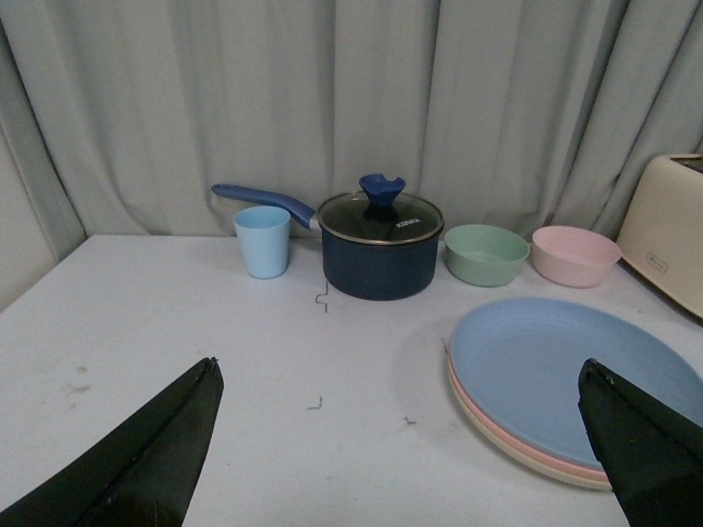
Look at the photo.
Q: Say the depth of pixel (201, 23). Report lengths in centimetres. Leave out the unit.
A: 53.2
Q: Pick the nearer of pixel (290, 427) and the blue plate at (571, 368).
A: pixel (290, 427)
Q: Estimate the true distance between pixel (201, 23) and the blue plate at (571, 368). Report lengths in centimetres. Leave out the unit.
A: 58.7
Q: Would you say pixel (637, 329) sits under 70 cm away from the camera?
A: yep
